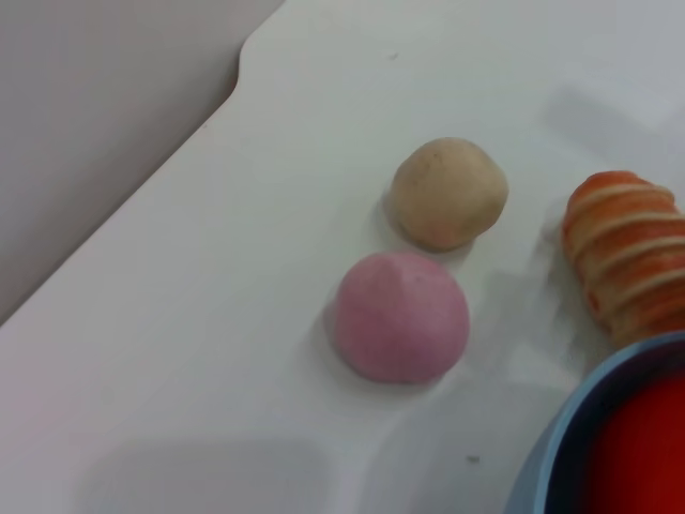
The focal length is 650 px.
Under 90cm from the camera, the point at (x=346, y=171)? True or false?
=> True
Estimate how far from the lens the point at (x=66, y=310) is. In cm, please. A rough figure will do. Reply in plain English.
=> Seen from the camera, the point at (x=66, y=310) lies at a depth of 34cm.
Find the depth of the point at (x=390, y=209). In cm, please. A rough figure will do. Reply in plain English.
=> The depth of the point at (x=390, y=209) is 38cm.
Quick one: depth of the point at (x=246, y=397) (cm)? A rough figure will do. Reply in plain English.
=> The range from the camera to the point at (x=246, y=397) is 31cm.
Estimate the distance from the camera to the point at (x=21, y=269). In cm, please. A rough figure will do. Reply in plain English.
=> Looking through the camera, the point at (x=21, y=269) is about 37cm away.
